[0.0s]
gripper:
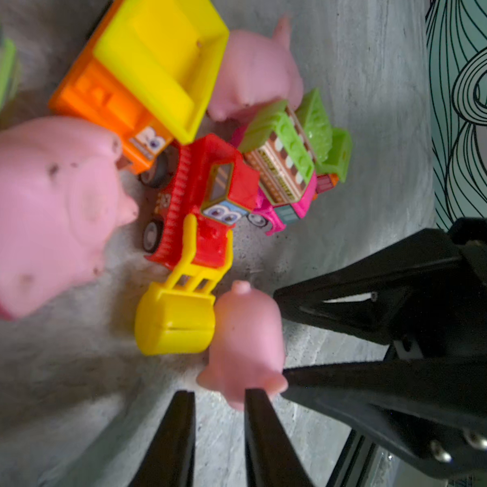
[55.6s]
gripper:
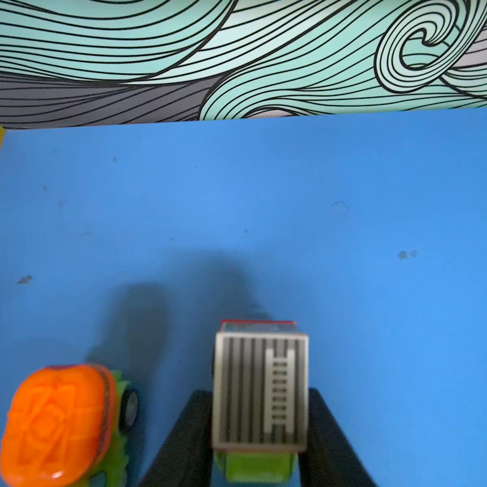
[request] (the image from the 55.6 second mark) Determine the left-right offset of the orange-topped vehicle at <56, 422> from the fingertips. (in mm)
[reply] Left 55 mm.
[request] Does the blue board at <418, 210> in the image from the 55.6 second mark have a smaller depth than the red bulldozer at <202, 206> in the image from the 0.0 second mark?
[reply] No.
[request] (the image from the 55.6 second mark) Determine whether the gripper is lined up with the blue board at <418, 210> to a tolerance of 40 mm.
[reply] No.
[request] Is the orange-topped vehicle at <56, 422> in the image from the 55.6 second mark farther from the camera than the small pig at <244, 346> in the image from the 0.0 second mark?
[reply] No.
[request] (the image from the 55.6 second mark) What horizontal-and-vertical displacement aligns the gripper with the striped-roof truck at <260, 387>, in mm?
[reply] Right 1 mm, up 22 mm.
